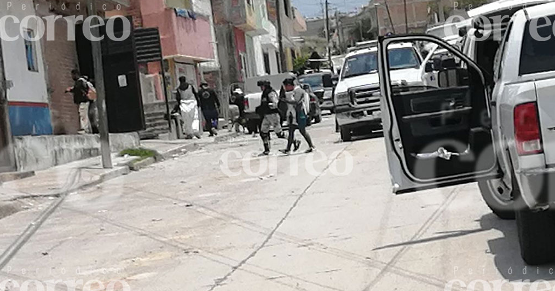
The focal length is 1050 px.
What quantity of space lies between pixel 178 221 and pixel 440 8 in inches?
2188

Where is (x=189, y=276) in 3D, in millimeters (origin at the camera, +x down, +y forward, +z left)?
(1180, 9472, 796)

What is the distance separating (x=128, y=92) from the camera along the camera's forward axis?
89.4 ft

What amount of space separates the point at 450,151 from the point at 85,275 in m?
3.69

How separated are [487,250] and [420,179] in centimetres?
88

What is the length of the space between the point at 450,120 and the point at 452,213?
2.20 metres

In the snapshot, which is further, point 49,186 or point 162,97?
point 162,97

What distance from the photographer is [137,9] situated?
132 ft

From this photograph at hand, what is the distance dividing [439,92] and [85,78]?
19.1m

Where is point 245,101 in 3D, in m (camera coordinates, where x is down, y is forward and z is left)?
(-1.44, 34.43, 1.05)

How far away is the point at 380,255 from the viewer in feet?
30.9

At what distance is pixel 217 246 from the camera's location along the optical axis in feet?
36.1

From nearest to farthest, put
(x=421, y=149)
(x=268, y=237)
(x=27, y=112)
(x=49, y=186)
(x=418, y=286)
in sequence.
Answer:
(x=418, y=286) → (x=421, y=149) → (x=268, y=237) → (x=49, y=186) → (x=27, y=112)

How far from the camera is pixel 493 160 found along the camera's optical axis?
9.17 meters

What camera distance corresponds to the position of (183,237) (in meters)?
11.9

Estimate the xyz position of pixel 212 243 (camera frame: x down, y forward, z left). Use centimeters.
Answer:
(105, 1126, 69)

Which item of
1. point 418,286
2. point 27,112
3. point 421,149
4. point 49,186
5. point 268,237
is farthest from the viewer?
point 27,112

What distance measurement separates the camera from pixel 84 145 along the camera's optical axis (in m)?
26.4

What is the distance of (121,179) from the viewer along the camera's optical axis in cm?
2074

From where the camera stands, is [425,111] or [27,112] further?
[27,112]

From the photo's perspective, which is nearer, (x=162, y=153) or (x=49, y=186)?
(x=49, y=186)

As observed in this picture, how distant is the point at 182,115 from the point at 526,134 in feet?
83.9

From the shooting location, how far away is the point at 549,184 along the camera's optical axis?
287 inches
